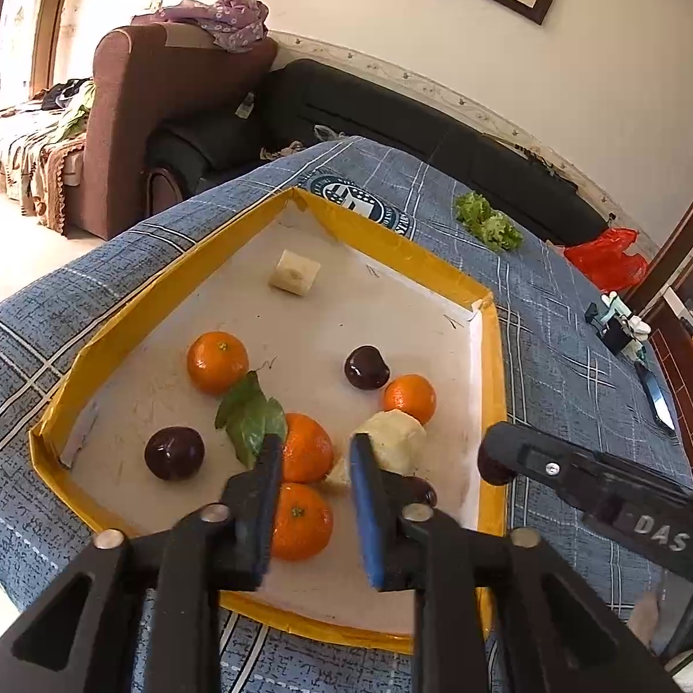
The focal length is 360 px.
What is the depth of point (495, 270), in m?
0.45
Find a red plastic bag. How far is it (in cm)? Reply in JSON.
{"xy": [603, 260], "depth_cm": 98.5}
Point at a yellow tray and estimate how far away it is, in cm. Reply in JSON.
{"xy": [123, 334], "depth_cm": 16.7}
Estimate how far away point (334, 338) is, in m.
0.26
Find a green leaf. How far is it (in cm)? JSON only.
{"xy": [246, 389], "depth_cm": 18.4}
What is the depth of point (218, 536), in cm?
7.1
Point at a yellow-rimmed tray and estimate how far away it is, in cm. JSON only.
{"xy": [384, 292], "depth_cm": 32.1}
